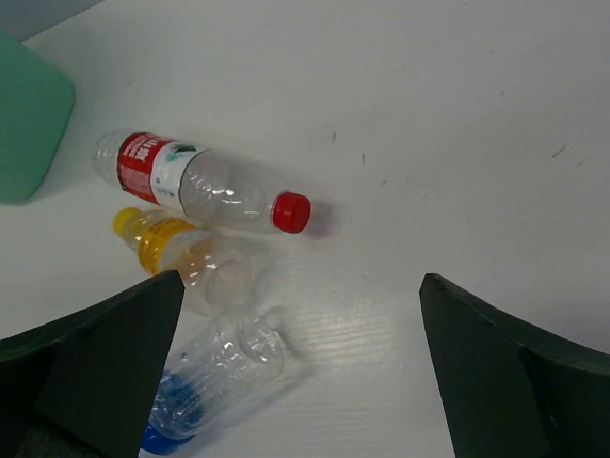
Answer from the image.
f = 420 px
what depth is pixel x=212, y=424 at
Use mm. around 351 millimetres
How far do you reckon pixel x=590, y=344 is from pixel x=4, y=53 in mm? around 588 millimetres
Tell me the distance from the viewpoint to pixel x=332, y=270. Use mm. around 344 millimetres
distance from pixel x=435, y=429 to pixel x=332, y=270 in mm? around 138 millimetres
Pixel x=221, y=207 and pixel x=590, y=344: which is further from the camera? pixel x=221, y=207
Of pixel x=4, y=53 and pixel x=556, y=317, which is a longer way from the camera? pixel x=4, y=53
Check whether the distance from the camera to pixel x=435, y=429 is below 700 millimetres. yes
